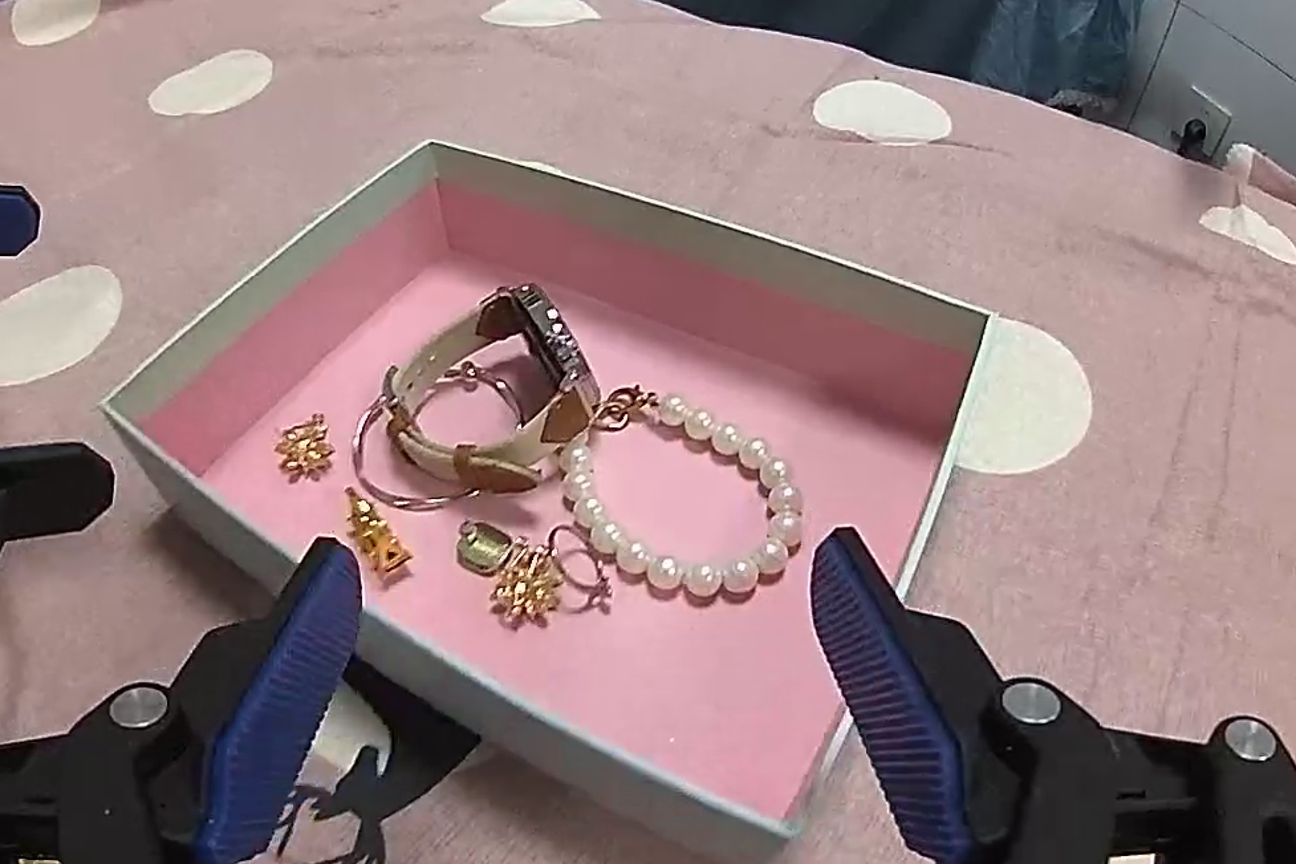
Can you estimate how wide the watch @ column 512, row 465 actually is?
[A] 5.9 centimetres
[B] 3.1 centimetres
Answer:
[A]
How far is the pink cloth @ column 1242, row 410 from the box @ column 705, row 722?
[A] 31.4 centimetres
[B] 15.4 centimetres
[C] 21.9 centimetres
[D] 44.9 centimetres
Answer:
[C]
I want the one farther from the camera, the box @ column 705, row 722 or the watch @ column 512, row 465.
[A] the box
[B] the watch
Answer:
[B]
